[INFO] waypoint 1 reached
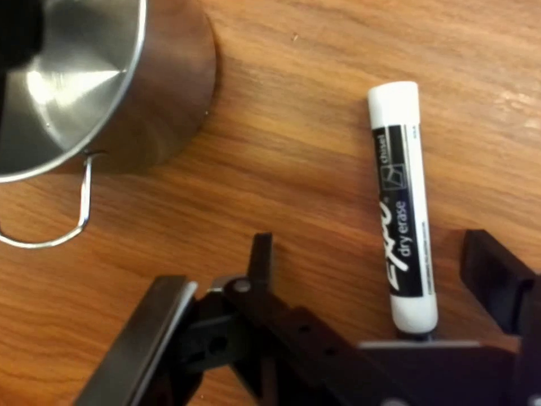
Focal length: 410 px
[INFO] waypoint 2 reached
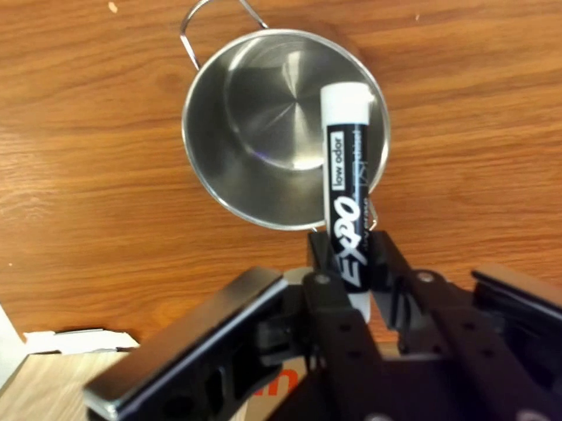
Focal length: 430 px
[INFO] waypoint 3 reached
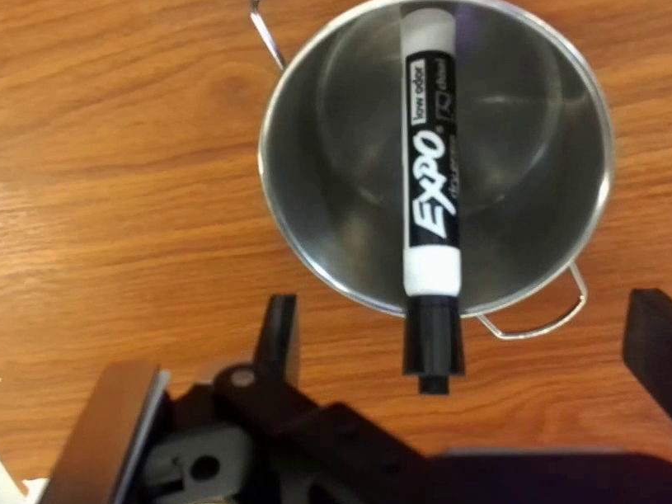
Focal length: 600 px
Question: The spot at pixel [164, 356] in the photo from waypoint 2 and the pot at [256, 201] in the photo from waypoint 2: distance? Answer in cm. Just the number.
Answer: 15.6

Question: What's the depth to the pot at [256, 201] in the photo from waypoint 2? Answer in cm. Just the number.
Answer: 24.3

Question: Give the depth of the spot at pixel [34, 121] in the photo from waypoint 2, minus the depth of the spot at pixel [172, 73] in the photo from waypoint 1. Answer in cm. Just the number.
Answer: 15.5

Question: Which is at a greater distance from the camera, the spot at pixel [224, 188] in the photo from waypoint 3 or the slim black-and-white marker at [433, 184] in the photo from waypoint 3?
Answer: spot at pixel [224, 188] in the photo from waypoint 3

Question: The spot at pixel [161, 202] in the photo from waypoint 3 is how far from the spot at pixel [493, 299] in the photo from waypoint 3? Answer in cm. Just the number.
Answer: 15.9

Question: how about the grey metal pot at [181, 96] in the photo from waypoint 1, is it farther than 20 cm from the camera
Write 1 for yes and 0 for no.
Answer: 0

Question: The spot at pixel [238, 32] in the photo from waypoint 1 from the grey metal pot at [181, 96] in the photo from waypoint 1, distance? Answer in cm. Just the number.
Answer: 5.0

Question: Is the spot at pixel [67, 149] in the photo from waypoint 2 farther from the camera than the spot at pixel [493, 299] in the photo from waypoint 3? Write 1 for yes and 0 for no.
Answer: 1

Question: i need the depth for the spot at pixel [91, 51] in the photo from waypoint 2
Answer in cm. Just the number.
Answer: 26.6

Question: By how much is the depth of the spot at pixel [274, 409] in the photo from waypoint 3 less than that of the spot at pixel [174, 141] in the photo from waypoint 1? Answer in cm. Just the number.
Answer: 6.8

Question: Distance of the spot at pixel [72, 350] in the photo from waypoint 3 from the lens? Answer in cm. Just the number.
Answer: 32.8

